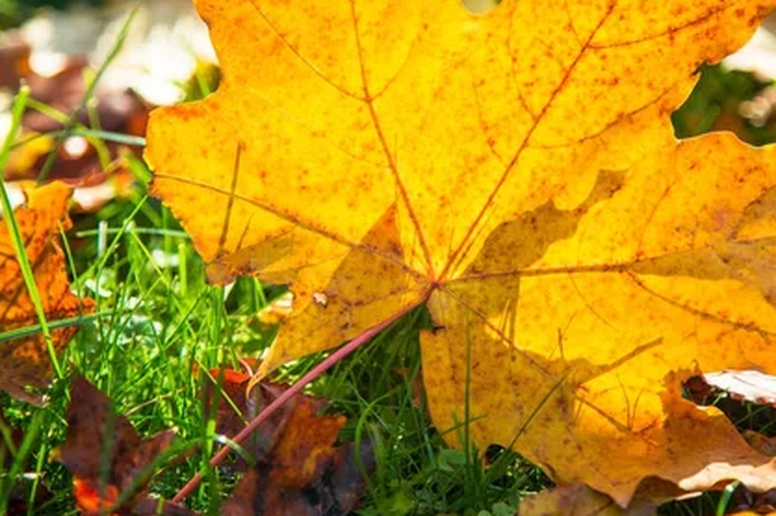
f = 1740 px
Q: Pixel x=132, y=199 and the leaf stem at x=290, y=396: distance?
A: 13.0 cm
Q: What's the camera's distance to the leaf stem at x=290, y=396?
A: 34.6 cm
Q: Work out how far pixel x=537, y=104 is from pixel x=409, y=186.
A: 3.1 cm
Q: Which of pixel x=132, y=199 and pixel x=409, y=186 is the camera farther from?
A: pixel x=132, y=199
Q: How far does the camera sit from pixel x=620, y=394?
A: 34.3 cm
